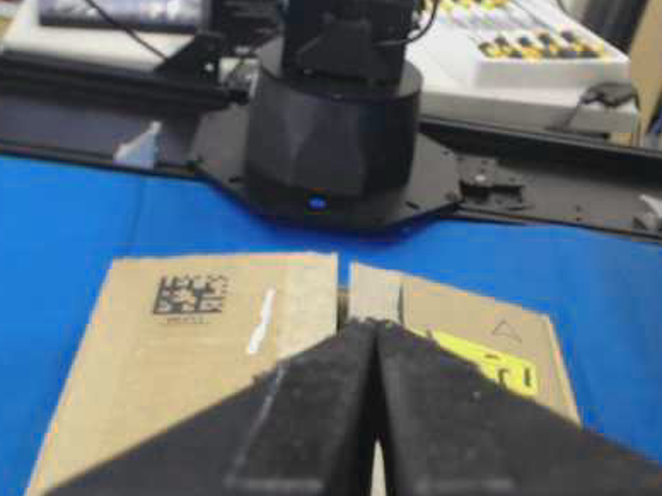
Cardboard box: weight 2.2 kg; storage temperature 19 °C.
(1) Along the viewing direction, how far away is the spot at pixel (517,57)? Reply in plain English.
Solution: In this image, the depth of the spot at pixel (517,57) is roughly 115.3 cm.
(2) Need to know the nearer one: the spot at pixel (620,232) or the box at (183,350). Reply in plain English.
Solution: Comparing the spot at pixel (620,232) and the box at (183,350), the smaller distance from the camera belongs to the box at (183,350).
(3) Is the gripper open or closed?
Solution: The gripper looks closed, or very nearly so, with its two black fingers side by side.
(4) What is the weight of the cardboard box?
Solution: The cardboard box weighs 2.2 kg.
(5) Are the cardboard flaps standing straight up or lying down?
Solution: Lying down
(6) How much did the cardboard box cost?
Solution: I can't tell the cardboard box's price from the photo.
